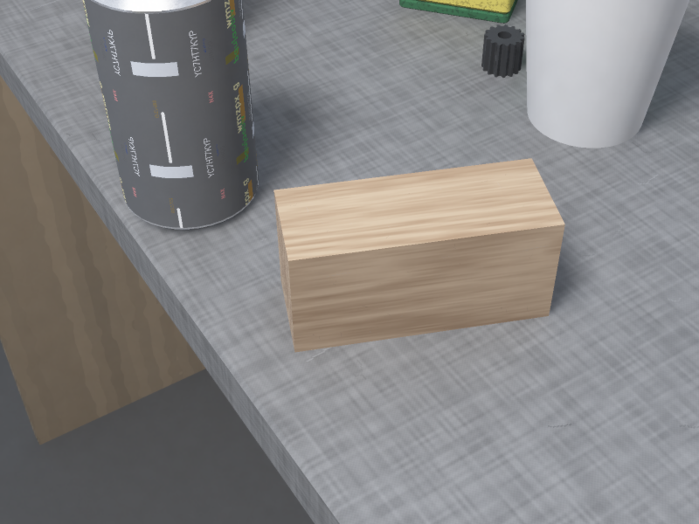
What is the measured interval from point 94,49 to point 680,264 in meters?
0.27

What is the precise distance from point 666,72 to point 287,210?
0.900 ft

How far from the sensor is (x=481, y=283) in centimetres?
42.3

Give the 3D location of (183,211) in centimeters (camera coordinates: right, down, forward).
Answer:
(-7.6, -2.3, 47.4)

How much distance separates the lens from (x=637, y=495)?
14.92 inches

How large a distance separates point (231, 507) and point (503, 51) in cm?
101.4

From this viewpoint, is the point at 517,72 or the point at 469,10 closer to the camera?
the point at 517,72

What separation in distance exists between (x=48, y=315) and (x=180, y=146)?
994 millimetres

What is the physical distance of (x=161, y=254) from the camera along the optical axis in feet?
1.56

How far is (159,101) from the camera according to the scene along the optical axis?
0.43m

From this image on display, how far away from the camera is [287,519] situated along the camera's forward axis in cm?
142.4

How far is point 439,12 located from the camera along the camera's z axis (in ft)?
2.06

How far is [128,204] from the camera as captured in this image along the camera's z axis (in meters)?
0.49

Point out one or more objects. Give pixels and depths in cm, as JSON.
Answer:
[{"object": "gear", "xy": [502, 51], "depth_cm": 56.8}]

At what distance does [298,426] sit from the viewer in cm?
40.3

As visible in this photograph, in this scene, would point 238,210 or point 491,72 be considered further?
point 491,72

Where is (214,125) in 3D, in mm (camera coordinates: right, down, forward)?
(-59, -59, 449)

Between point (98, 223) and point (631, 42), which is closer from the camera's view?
point (631, 42)
